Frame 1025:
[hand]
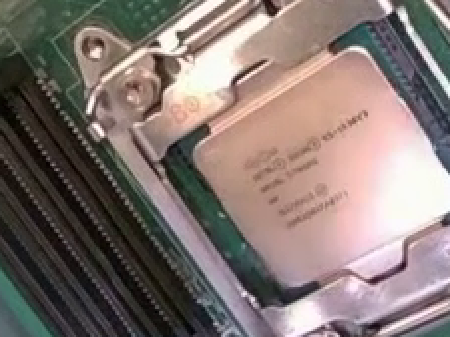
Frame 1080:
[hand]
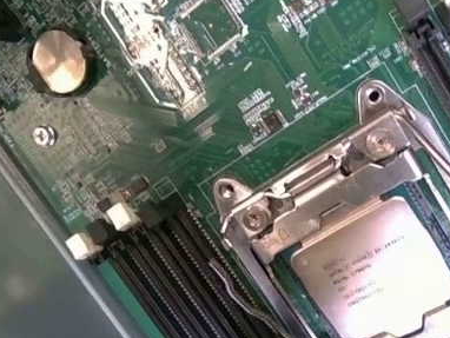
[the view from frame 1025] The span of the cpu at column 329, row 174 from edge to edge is 1.7in.
